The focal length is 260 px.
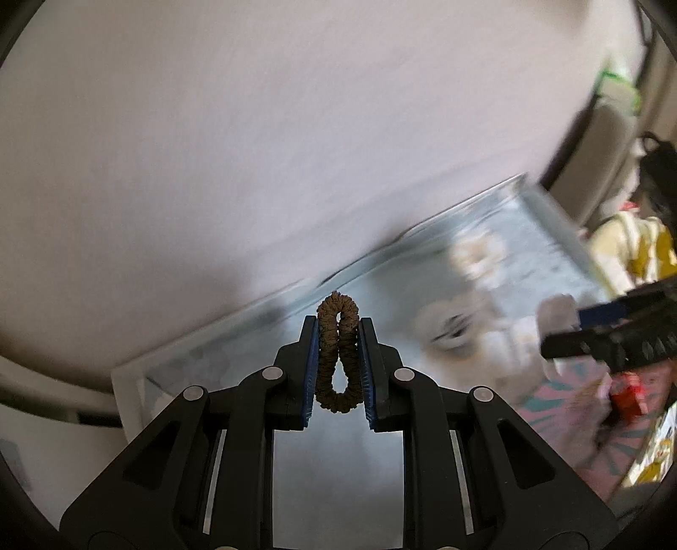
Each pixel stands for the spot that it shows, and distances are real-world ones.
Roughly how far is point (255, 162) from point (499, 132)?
263 mm

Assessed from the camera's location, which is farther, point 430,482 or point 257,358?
point 257,358

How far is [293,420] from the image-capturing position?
0.202 feet

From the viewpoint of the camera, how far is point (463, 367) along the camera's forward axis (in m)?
0.259

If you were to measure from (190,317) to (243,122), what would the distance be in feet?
0.697

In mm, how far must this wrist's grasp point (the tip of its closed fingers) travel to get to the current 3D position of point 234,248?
130

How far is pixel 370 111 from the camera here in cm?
16.0

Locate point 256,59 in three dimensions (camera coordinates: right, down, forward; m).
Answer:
(-0.044, -0.115, 0.101)

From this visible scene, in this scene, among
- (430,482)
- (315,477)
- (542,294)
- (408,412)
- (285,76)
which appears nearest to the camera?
(430,482)

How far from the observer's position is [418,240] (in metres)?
0.325

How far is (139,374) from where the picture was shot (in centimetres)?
24.5

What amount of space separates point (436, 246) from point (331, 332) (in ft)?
0.882

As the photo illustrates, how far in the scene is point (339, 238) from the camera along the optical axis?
0.267 metres

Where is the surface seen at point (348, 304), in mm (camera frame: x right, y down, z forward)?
(5, 16, 120)

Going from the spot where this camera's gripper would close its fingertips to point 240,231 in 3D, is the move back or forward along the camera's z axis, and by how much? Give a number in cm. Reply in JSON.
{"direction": "forward", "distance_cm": 6.8}

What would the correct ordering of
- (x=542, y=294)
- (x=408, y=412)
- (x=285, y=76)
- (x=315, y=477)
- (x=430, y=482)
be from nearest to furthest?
(x=430, y=482)
(x=408, y=412)
(x=285, y=76)
(x=315, y=477)
(x=542, y=294)

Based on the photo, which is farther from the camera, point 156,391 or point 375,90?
point 156,391

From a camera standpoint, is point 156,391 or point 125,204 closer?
point 125,204

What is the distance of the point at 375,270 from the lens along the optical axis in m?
0.322

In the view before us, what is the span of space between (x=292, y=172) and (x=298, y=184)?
0.041 ft

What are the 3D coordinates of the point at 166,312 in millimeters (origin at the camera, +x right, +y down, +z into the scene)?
(-176, 42, 225)

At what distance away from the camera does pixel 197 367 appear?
0.884ft

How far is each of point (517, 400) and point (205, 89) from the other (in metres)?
0.403

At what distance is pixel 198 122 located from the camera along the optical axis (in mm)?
116

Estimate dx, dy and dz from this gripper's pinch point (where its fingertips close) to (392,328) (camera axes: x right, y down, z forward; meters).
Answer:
(0.063, 0.031, 0.156)

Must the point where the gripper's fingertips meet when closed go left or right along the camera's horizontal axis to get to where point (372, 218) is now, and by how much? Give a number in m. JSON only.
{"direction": "right", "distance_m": 0.037}

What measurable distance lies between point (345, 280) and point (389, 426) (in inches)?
9.92
